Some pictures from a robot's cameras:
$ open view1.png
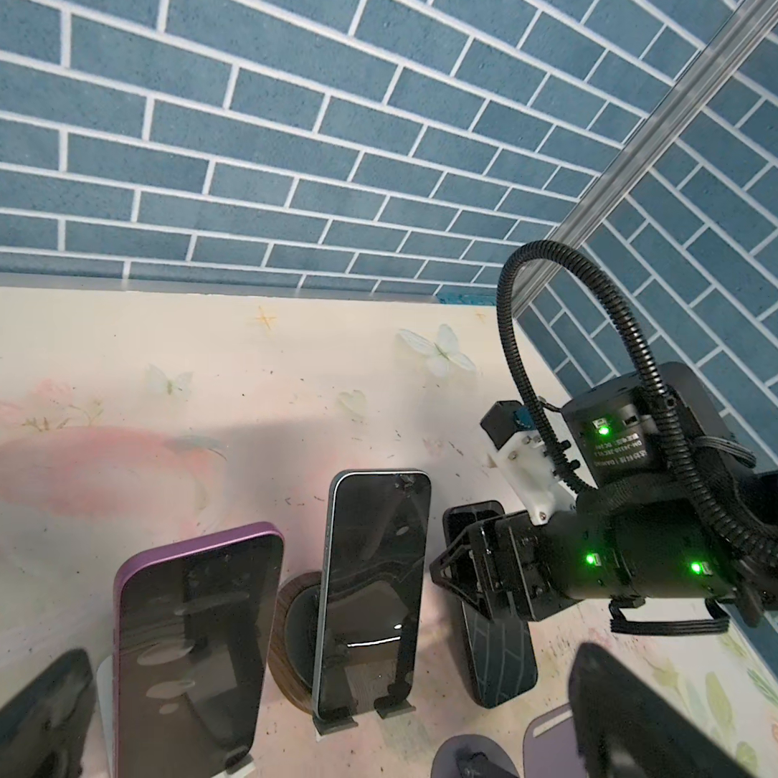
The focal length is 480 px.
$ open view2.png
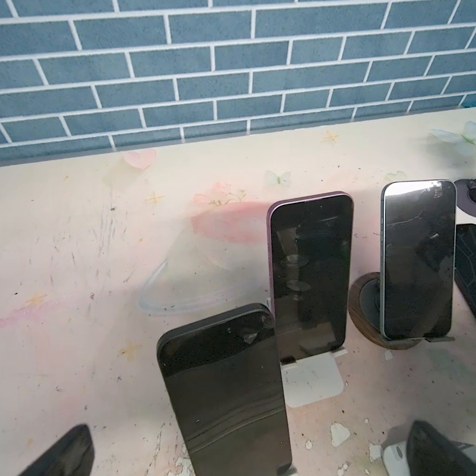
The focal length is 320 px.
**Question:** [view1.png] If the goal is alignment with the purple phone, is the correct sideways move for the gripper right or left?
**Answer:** left

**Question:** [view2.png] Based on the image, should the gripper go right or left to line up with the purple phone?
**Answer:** right

